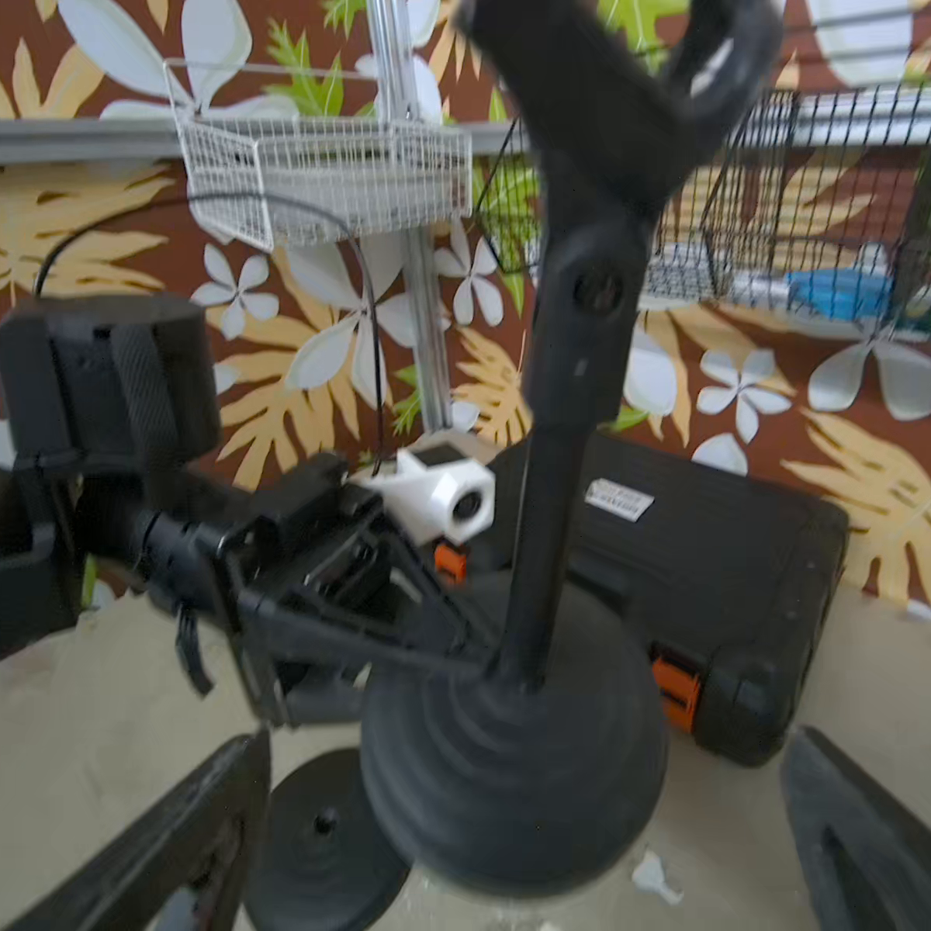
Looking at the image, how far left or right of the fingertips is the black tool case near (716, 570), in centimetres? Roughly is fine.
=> right: 16
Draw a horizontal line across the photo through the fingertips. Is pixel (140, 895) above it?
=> no
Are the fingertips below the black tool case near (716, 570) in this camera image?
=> yes
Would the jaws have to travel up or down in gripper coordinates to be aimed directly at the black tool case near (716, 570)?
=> down
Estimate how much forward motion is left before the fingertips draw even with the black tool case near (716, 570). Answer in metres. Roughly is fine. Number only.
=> 0.30
